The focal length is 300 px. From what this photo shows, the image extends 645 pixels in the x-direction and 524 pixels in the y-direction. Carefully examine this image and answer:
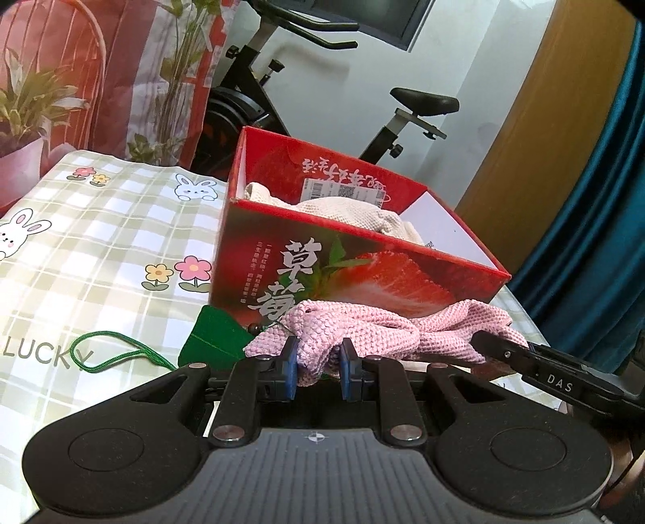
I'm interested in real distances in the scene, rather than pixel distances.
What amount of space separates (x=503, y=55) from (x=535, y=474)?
1.275 meters

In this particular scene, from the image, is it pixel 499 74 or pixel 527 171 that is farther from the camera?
pixel 499 74

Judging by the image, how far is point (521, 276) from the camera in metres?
0.821

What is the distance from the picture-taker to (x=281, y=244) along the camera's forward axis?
21.6 cm

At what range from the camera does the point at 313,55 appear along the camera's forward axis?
3.442 ft

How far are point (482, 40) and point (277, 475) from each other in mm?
1543

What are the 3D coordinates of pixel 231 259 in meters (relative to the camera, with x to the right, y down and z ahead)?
(-0.064, -0.010, 0.218)

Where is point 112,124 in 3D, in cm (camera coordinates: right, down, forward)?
(-44.4, -32.2, 48.1)

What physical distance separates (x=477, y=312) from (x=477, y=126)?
94.9cm

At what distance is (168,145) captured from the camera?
756 millimetres

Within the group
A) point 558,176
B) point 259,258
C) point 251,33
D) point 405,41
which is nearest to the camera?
point 259,258

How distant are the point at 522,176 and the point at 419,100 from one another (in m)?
0.425

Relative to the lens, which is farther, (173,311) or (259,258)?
(173,311)

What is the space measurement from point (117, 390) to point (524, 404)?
0.799 feet

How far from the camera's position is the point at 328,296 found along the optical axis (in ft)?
0.849

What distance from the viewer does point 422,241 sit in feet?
1.342

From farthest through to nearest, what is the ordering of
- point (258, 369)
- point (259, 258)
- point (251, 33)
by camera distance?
point (251, 33) > point (259, 258) > point (258, 369)

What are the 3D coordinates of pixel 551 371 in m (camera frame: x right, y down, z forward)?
(0.169, 0.071, 0.161)

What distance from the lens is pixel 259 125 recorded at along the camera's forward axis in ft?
3.188

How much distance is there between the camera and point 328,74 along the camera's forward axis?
42.97 inches

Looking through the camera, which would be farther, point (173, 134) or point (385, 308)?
point (173, 134)

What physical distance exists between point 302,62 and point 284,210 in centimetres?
122.3

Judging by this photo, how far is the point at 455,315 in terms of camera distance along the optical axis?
0.797ft
